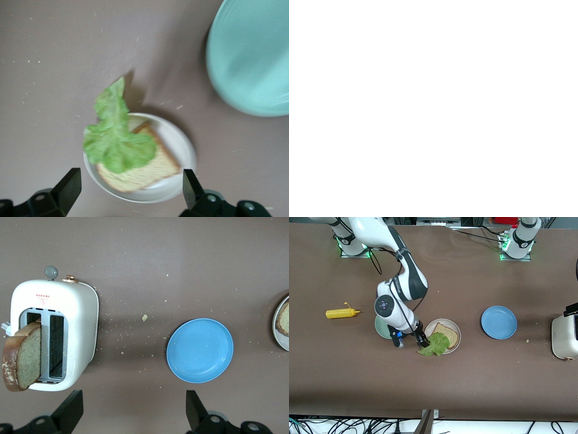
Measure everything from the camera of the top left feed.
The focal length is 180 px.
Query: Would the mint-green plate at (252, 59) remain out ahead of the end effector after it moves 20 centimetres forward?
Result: no
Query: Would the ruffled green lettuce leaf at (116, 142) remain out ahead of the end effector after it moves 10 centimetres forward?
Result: no
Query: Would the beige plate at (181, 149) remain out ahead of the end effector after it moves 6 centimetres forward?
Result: yes
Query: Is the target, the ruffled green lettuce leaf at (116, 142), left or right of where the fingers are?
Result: left
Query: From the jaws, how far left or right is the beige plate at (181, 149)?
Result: right 7.5 centimetres
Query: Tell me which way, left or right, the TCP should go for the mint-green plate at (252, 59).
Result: right
